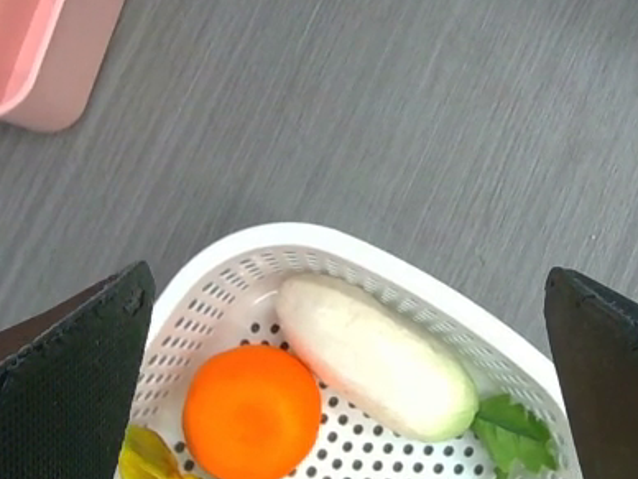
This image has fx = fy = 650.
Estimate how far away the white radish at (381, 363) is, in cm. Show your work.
Actual span ≈ 13.0 cm
Edges: (276, 289), (470, 425)
Apparent span = √((470 − 276)² + (425 − 289)²) = 237 px
Depth = focal length × actual span / apparent span = 650 × 13.0 / 237 = 35.7 cm
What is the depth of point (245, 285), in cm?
37.8
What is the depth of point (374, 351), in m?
0.343
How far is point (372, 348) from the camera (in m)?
0.344
